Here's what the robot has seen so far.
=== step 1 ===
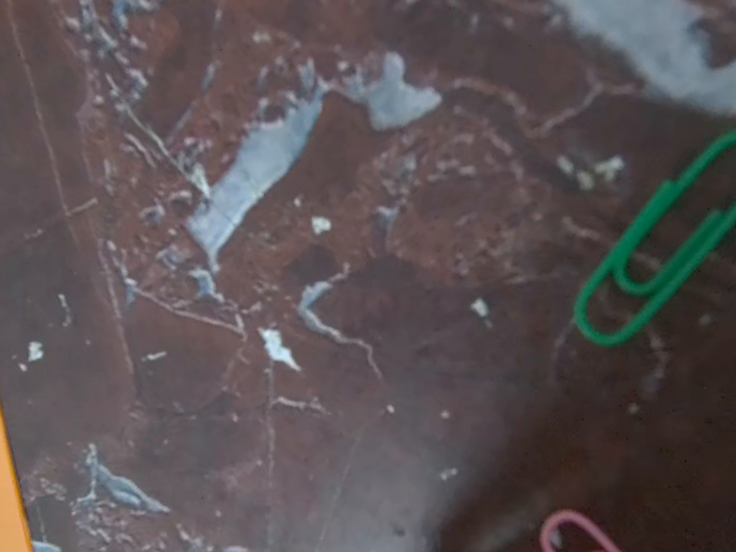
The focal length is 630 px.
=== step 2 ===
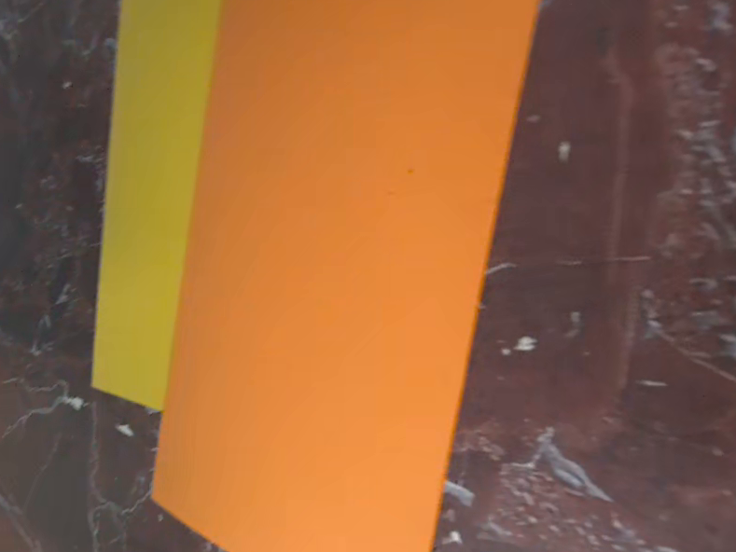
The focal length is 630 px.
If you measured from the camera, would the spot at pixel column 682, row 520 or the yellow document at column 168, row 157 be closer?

spot at pixel column 682, row 520

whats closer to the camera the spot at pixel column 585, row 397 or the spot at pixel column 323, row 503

spot at pixel column 585, row 397

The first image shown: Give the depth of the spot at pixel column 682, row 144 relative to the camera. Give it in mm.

75

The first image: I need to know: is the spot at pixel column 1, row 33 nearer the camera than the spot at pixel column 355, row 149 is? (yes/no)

no

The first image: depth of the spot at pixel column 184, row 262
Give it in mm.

115

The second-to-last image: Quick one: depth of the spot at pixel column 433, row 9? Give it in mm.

88

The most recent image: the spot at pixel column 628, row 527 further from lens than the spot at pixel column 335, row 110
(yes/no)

no

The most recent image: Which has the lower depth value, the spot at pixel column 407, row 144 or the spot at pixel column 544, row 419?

spot at pixel column 544, row 419

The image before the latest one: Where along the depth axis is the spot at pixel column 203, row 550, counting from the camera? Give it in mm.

124

